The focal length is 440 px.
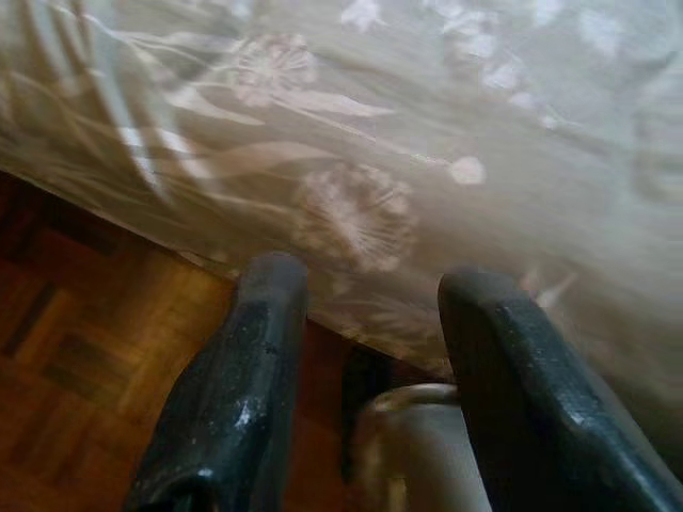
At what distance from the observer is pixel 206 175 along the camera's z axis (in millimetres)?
290

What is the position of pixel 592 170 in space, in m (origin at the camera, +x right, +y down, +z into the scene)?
(0.162, -0.056, 0.272)

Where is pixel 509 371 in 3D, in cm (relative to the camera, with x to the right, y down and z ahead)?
(2.6, 1.8, 6.6)

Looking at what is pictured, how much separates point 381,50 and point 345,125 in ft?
0.199

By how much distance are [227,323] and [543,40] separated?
319mm

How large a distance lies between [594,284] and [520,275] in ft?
0.148

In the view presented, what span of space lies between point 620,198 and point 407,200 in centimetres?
13.6

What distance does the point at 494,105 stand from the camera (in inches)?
11.03

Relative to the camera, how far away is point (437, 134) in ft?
0.901

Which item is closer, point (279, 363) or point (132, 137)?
point (279, 363)

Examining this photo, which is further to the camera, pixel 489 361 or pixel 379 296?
pixel 379 296

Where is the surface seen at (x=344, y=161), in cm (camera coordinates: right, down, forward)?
(0.2, -6.1, 27.3)

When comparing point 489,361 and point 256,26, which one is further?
point 256,26

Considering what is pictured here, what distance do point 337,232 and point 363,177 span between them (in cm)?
3.9

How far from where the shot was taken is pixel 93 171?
0.329m

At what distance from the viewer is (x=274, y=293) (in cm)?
7.6

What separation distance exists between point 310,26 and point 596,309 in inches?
10.34

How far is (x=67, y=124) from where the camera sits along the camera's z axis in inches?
11.80

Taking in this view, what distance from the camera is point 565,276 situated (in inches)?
10.31

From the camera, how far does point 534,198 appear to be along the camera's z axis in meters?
0.267

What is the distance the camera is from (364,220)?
276 millimetres

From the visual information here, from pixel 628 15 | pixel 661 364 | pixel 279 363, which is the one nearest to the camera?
pixel 279 363

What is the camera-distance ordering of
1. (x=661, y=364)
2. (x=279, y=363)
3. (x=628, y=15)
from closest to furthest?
(x=279, y=363), (x=661, y=364), (x=628, y=15)
